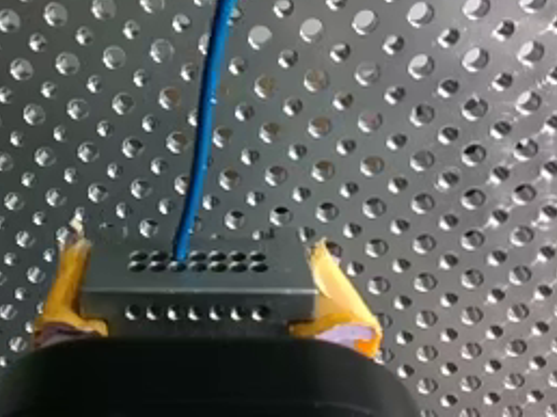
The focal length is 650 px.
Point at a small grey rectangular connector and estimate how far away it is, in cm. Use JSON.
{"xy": [238, 292], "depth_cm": 11.1}
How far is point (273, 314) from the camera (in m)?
0.113
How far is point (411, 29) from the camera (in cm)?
24.9
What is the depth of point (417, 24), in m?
0.249
